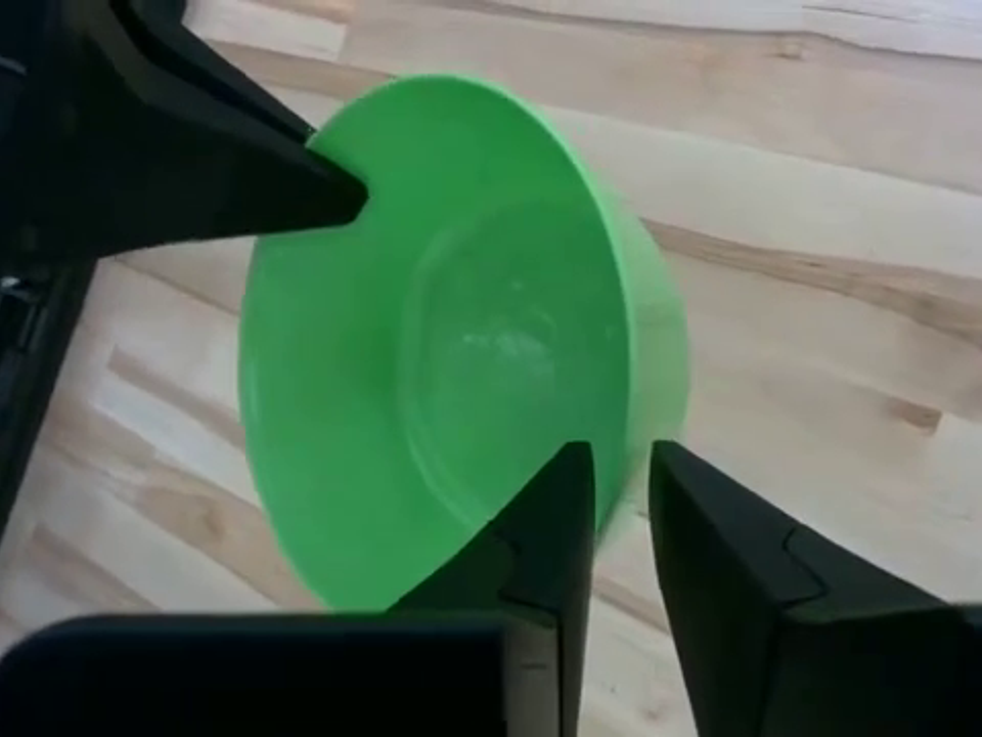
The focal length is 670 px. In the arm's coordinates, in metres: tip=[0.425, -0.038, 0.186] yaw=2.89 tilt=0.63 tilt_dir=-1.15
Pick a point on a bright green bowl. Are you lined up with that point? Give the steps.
Bright green bowl: at (465, 326)
Going straight down, the gripper lands at: (787, 457)
Offset right in the picture ≈ -0.068 m
Offset up in the picture ≈ 0.038 m
Picture right, in the arm's axes = (cos(yaw), sin(yaw)) = (cos(2.89), sin(2.89)) = (-0.969, 0.249)
Picture up, in the arm's axes = (-sin(yaw), cos(yaw)) = (-0.249, -0.969)
Move = offset right * picture right + offset up * picture up = -0.068 * (-0.969, 0.249) + 0.038 * (-0.249, -0.969) = (0.056, -0.054) m
Target = tip + move = (0.425, -0.038) + (0.056, -0.054) = (0.481, -0.092) m
Length of the move = sqrt(0.056^2 + (-0.054)^2) = 0.078 m
Lined up (within 0.02 m)? 0.078 >= 0.02, so no
